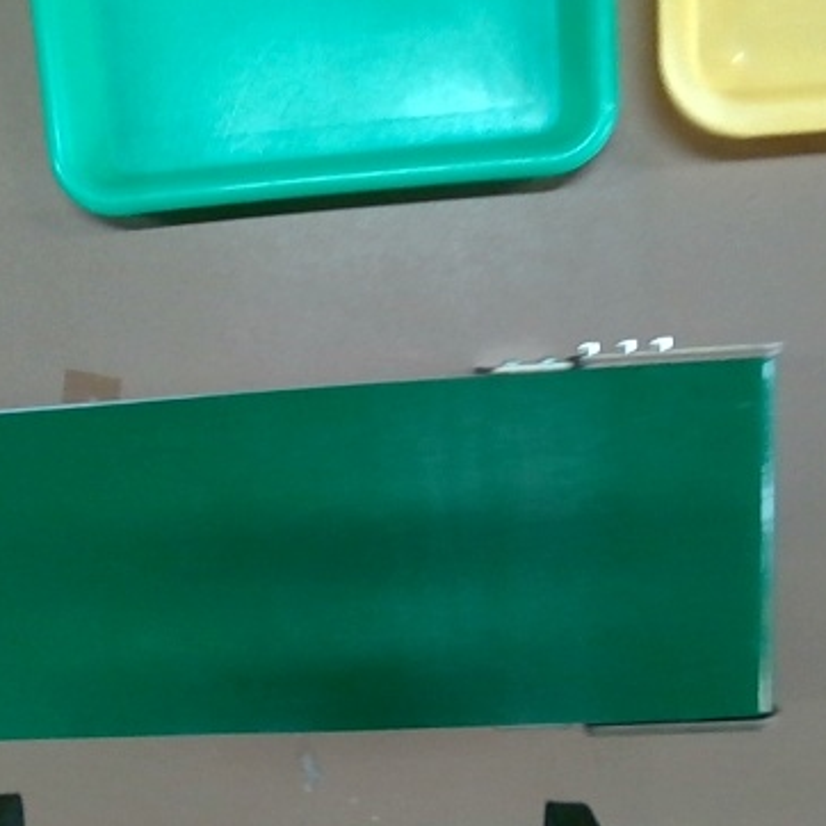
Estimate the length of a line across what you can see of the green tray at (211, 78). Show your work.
Actual size ≈ 25.1 cm
Edges: (42, 83), (614, 83)
Size in pixels = 614 - 42 = 572 px
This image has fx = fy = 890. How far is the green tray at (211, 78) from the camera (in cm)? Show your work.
Distance = focal length * actual size / size in pixels = 890 * 25.1 / 572 = 39.1 cm
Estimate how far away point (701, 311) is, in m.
0.407
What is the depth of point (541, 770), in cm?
45.2
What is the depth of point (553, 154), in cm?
37.9
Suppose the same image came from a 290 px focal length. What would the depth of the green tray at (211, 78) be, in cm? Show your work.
Distance = focal length * actual size / size in pixels = 290 * 25.1 / 572 = 12.7 cm
